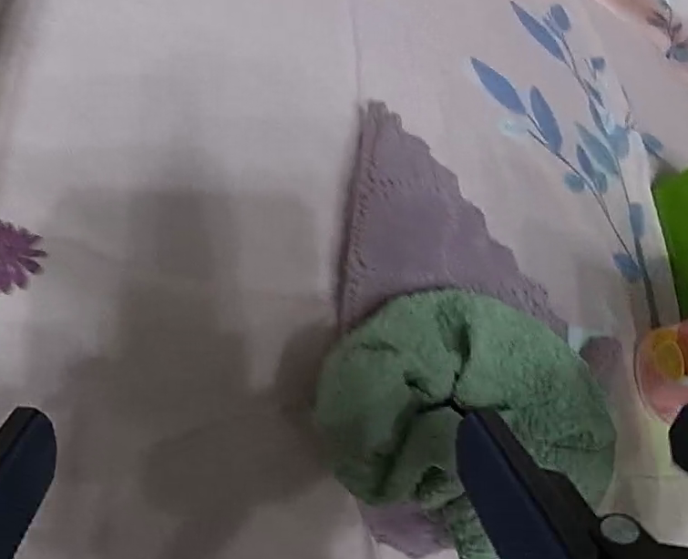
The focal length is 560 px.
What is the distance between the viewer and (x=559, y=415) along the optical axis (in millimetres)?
163

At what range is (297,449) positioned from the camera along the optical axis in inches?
6.86

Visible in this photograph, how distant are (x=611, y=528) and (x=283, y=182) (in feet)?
0.55

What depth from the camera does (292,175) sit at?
21.3 cm

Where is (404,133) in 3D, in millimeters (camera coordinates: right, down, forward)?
(28, -66, 248)

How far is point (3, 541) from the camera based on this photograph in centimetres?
7.6

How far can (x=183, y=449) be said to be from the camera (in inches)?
6.17

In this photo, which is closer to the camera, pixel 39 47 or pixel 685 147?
pixel 39 47

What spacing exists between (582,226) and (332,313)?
18.2cm

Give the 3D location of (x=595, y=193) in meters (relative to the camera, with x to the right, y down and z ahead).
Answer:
(0.160, -0.052, 0.326)

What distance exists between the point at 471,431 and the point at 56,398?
0.11 meters

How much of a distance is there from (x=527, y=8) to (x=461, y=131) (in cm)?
19.6

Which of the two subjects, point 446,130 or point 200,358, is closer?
point 200,358

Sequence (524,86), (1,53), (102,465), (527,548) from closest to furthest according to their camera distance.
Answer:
(527,548) < (102,465) < (1,53) < (524,86)

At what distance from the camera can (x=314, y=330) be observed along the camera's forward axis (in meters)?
0.19

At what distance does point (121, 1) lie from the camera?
7.98 inches

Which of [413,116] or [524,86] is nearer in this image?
[413,116]

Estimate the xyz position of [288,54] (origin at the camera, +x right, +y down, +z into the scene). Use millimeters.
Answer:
(-23, -102, 237)

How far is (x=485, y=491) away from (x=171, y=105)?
0.17 m

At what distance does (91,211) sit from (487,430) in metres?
0.14

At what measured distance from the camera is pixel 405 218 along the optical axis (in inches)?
8.65

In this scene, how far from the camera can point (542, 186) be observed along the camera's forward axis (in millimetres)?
297

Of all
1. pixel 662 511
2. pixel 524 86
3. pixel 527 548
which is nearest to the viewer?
pixel 527 548
